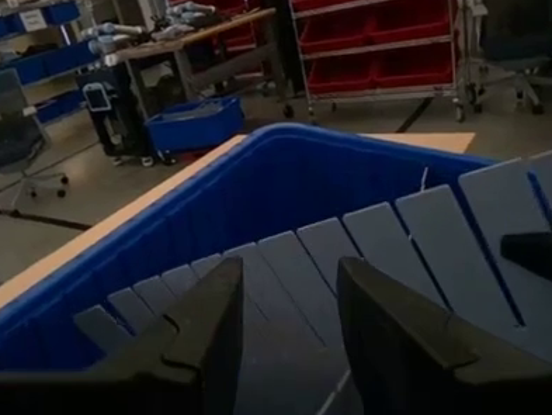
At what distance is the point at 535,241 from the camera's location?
0.731 ft

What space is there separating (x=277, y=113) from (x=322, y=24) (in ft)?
2.750

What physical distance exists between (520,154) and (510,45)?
3.016 feet

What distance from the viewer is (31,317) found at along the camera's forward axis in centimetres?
33.9

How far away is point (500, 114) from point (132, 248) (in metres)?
3.329

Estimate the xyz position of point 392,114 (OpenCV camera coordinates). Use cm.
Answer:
(89.4, -71.7, 354.0)

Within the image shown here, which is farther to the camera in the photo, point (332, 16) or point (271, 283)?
point (332, 16)

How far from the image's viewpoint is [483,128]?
304.3 cm

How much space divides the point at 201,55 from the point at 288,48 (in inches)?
30.13

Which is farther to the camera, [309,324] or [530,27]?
[530,27]

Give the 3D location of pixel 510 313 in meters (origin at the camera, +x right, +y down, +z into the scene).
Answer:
(0.125, 0.056, 0.249)

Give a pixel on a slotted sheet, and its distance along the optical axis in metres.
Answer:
[462,244], 0.244 metres

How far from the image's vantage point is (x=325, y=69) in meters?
3.738

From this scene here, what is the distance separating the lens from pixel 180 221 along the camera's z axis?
46.9cm

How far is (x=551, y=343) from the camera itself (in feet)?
0.810

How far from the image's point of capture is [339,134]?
0.606 m

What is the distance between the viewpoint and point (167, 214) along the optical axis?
0.455 meters

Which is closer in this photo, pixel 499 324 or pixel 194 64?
pixel 499 324
